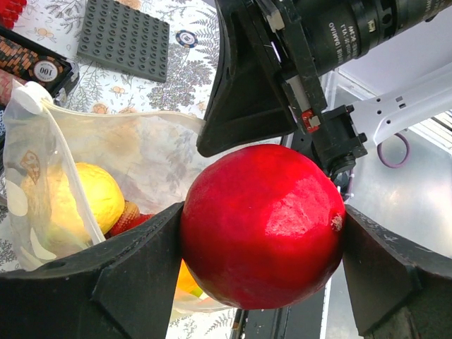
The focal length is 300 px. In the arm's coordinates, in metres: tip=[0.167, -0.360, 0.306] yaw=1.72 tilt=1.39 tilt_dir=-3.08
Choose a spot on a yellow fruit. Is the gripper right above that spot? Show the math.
Yellow fruit: at (66, 229)
Going straight down, the gripper lands at: (261, 210)
Gap right in the picture: about -0.101 m
Gap up in the picture: about 0.017 m (measured in the arm's xy plane; from this camera angle, the point appears below the landing spot)
Picture right, in the arm's axes = (cos(yaw), sin(yaw)) = (cos(1.72), sin(1.72)) = (-0.149, 0.989)
Picture up, in the arm's axes = (-sin(yaw), cos(yaw)) = (-0.989, -0.149)
Move = gap right * picture right + gap up * picture up = -0.101 * (-0.149, 0.989) + 0.017 * (-0.989, -0.149) = (-0.002, -0.102) m
Target = tip + move = (0.167, -0.360) + (-0.002, -0.102) = (0.165, -0.462) m
Distance to move = sqrt((-0.002)^2 + (-0.102)^2) = 0.102 m
Lined up (within 0.02 m)? 0.102 >= 0.02, so no
